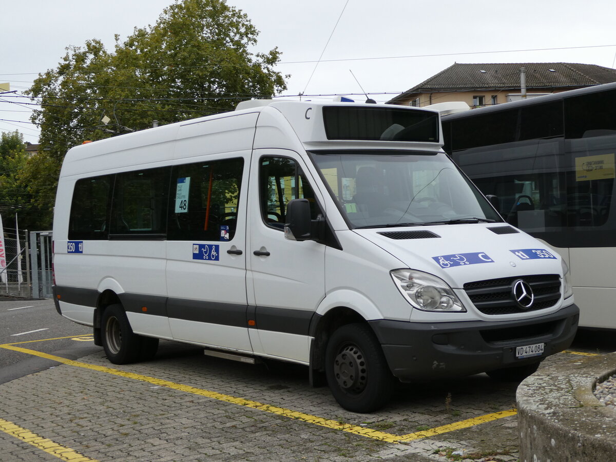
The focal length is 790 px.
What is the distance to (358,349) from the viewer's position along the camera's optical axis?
6.29 meters

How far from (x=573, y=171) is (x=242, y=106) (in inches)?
150

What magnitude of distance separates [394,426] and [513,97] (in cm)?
5795

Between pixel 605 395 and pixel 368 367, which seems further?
pixel 368 367

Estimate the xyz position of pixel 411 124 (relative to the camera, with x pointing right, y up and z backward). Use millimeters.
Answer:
(974, 1003, -7469)

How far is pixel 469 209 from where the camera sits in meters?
7.08

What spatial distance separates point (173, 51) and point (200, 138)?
37956 millimetres

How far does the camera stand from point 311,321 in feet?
21.8

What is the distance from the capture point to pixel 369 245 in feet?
20.2

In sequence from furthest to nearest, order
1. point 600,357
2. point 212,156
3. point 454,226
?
point 212,156 → point 454,226 → point 600,357

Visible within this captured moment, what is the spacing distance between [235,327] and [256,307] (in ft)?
1.37

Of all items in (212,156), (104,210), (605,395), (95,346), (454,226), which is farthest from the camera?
(95,346)

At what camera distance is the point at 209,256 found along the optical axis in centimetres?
789

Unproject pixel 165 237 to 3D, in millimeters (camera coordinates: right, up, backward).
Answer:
(-1553, -76, -8648)

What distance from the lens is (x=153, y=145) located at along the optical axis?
9141 millimetres

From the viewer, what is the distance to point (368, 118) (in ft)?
23.7

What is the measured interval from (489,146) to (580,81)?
72399 mm

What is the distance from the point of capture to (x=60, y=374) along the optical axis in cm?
934

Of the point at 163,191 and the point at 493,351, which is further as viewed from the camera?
the point at 163,191

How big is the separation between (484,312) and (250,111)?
3054 millimetres

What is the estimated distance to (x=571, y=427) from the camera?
3719 millimetres

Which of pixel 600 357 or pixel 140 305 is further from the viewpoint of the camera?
pixel 140 305

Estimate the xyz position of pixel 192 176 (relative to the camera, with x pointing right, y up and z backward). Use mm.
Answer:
(-1215, 571, -8359)
